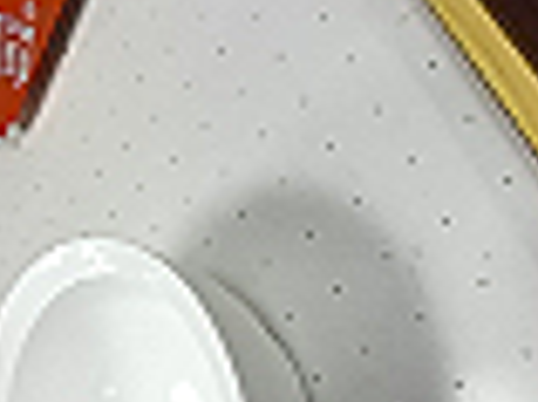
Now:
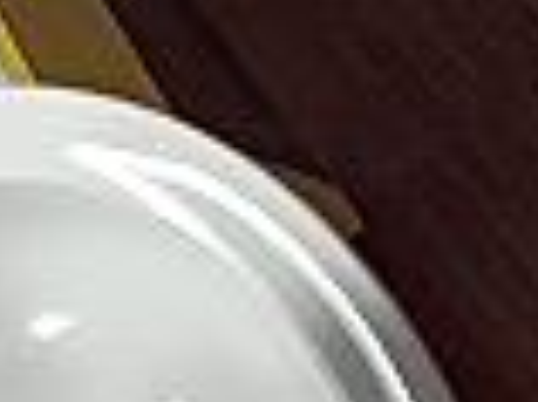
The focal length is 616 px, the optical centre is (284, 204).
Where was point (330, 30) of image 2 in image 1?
out of view
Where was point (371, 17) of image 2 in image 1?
out of view
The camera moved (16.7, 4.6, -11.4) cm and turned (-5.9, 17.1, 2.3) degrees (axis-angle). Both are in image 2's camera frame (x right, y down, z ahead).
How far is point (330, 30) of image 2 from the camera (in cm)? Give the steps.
Same point in image 1: out of view, so can't triangulate
Depth by eye ≈ 104.1 cm
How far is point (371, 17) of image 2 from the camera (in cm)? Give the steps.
Same point in image 1: out of view, so can't triangulate
Depth by eye ≈ 101.6 cm
